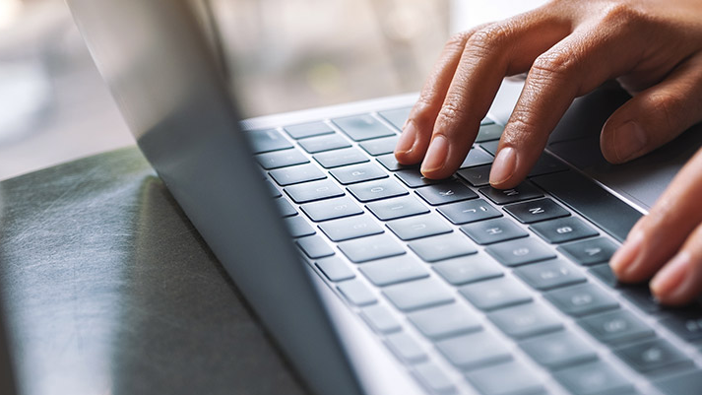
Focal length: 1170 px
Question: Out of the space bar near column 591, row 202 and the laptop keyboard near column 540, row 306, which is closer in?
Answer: the laptop keyboard

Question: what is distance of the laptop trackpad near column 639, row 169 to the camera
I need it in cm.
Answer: roughly 43.1 cm

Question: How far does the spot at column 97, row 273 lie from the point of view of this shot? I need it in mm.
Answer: roughly 388 mm

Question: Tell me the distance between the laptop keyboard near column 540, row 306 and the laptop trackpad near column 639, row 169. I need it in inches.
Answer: roughly 4.5 in

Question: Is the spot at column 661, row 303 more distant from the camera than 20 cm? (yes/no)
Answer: yes

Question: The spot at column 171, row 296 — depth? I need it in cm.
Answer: roughly 36.8 cm

